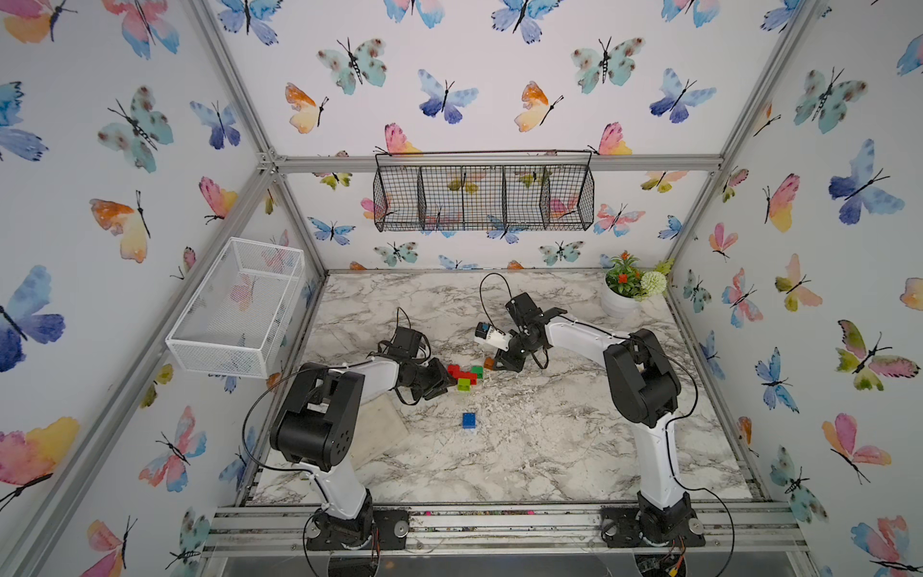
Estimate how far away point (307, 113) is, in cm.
87.7
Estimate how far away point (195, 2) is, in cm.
69.1
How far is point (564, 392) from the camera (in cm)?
95.7
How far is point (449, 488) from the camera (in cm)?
81.3
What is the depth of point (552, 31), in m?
0.754
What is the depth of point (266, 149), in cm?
91.1
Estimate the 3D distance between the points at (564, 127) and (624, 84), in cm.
15.5
